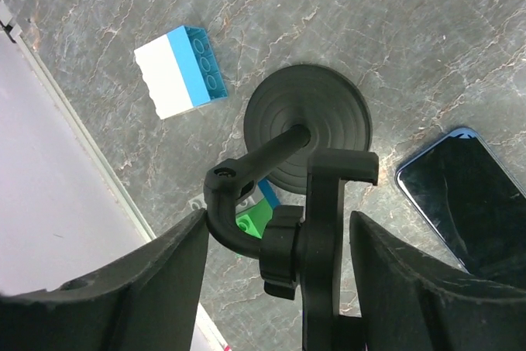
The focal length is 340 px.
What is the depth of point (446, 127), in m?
0.26
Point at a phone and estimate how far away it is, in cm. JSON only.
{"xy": [509, 248], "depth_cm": 26.2}
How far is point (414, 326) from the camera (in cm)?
6.5
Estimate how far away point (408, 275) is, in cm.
7.7
